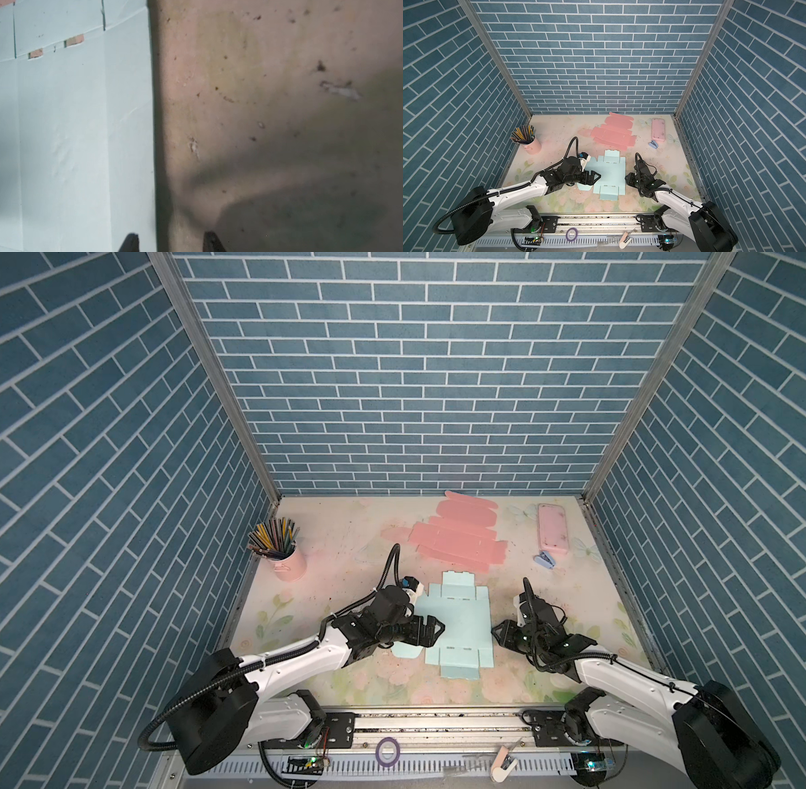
[INFO] distance between point (128, 169) and point (381, 45) (inches): 4.6
[INFO] real distance point (351, 18) to point (285, 210) (inches): 2.7
[INFO] point (354, 215) distance to camera (inches): 3.4
[INFO] point (351, 18) compared to point (128, 169), nearer: point (351, 18)
[INFO] depth reading for point (228, 57) (inches): 4.0
